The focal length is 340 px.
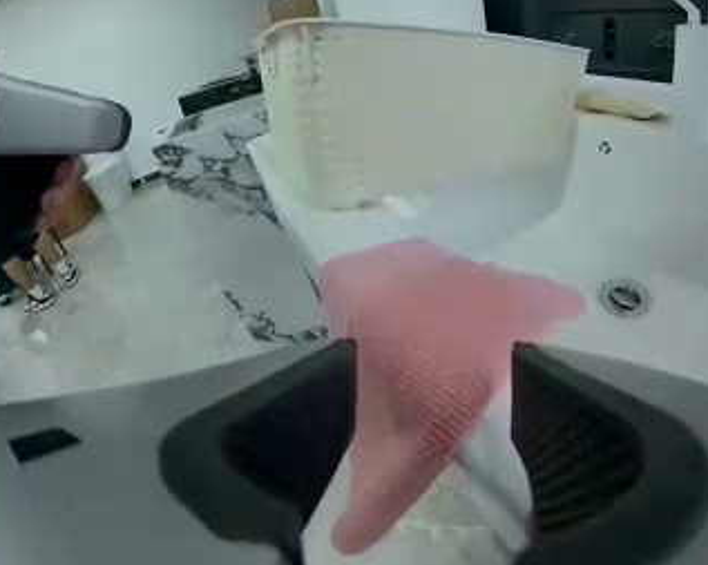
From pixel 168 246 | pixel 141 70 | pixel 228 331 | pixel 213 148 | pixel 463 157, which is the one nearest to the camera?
pixel 463 157

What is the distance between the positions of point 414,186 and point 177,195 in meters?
0.63

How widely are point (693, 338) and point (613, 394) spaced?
31.1cm

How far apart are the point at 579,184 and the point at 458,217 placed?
184mm

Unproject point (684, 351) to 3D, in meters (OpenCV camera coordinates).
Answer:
(0.294, 0.088, 0.229)

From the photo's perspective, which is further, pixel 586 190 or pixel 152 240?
pixel 152 240

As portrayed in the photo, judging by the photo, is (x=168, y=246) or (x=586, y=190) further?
(x=168, y=246)

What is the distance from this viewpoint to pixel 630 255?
30.5 centimetres

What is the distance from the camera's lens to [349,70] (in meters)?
0.20

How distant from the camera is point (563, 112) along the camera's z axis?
30.0 cm

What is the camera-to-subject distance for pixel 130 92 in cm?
303.0

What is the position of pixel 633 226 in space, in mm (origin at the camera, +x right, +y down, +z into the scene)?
(315, -47, 299)

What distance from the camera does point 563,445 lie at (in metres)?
0.07

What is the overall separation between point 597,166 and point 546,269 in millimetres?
144

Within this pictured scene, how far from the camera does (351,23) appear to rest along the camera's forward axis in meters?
0.18

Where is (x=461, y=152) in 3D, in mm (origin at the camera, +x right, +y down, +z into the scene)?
(96, -116, 280)

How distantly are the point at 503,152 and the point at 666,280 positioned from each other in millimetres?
233

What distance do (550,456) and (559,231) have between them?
0.38 meters

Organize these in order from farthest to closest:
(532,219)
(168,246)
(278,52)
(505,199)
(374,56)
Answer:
(168,246) → (532,219) → (505,199) → (278,52) → (374,56)

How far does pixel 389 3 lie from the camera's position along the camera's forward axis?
0.44 m

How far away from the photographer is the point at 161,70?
2994 millimetres

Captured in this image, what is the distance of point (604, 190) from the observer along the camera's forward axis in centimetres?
32.0

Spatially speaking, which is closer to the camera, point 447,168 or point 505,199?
point 447,168
